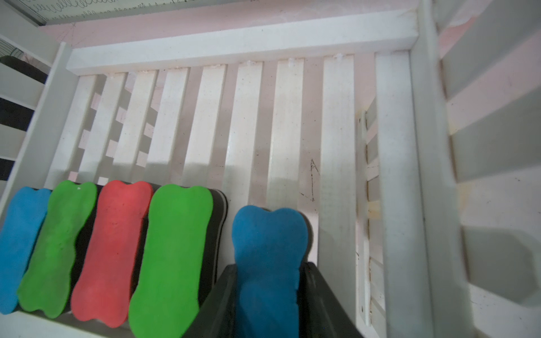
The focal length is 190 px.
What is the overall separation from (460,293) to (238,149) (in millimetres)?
123

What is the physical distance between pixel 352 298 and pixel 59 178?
0.735 feet

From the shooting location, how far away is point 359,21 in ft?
0.390

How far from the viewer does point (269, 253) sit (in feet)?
0.287

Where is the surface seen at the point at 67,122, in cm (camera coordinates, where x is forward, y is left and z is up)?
(16.6, 17.6, 3.5)

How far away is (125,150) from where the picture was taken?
0.145 m

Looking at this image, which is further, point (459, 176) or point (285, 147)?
point (285, 147)

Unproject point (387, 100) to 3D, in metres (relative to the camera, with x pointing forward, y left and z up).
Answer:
(0.114, -0.072, 0.036)

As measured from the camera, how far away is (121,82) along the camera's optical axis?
0.537ft

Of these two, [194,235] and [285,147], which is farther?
[285,147]

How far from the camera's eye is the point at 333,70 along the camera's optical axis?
12.5 centimetres

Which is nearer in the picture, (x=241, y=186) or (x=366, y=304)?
(x=241, y=186)

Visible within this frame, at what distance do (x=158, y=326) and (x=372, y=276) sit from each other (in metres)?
0.185

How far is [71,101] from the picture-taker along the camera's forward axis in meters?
0.170

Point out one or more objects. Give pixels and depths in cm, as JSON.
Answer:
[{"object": "blue whiteboard eraser", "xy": [268, 234], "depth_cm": 9.0}]

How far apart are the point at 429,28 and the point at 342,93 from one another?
5.2 centimetres

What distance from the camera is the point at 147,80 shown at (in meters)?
0.157

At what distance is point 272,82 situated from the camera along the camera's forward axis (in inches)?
5.39
